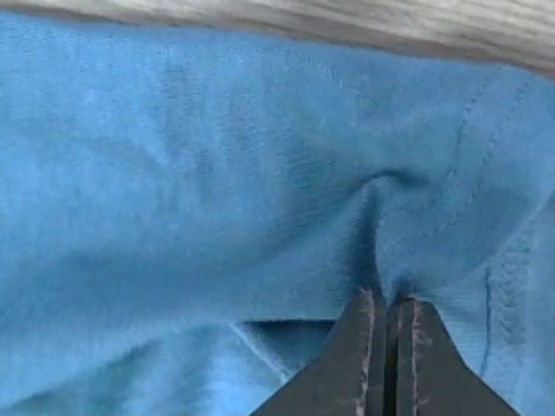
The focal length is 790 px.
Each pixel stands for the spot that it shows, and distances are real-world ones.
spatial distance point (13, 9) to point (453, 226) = 9 centimeters
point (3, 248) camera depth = 17 centimeters
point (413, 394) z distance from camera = 9 centimeters
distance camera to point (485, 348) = 16 centimeters
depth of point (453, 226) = 16 centimeters
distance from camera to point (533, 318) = 16 centimeters
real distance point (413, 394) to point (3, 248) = 10 centimeters
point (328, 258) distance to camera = 16 centimeters
